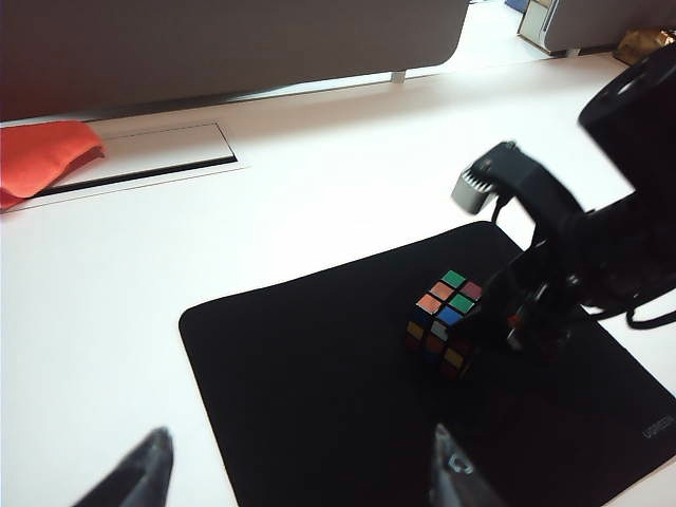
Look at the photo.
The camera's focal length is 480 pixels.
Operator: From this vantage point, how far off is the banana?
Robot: Not in frame
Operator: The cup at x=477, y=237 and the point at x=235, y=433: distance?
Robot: Can't see any cup
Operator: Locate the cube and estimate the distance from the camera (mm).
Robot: x=444, y=322, 376 mm
